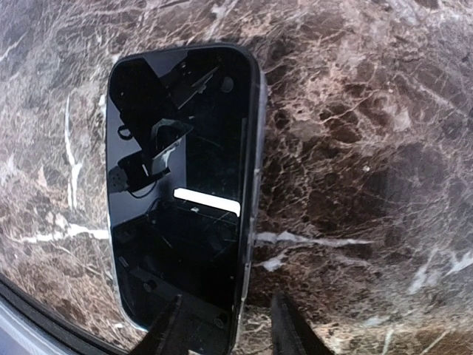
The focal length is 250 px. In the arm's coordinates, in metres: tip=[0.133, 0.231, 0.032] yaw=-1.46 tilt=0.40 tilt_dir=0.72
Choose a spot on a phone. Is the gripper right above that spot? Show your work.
Phone: pixel (186, 106)
Where the gripper would land: (236, 294)
Offset right in the picture ≈ -0.018 m
Offset up in the picture ≈ 0.080 m
Picture right, in the arm's axes = (cos(yaw), sin(yaw)) = (cos(-1.46), sin(-1.46)) = (0.111, -0.994)
Picture up, in the arm's axes = (-sin(yaw), cos(yaw)) = (0.994, 0.111)
Move = offset right × picture right + offset up × picture up = -0.018 × (0.111, -0.994) + 0.080 × (0.994, 0.111) = (0.078, 0.027) m
New position = tip + move = (0.133, 0.231) + (0.078, 0.027) = (0.211, 0.258) m
Distance to move = √(0.078² + 0.027²) = 0.083 m
Lined up (within 0.02 m)? 0.083 ≥ 0.02, so no
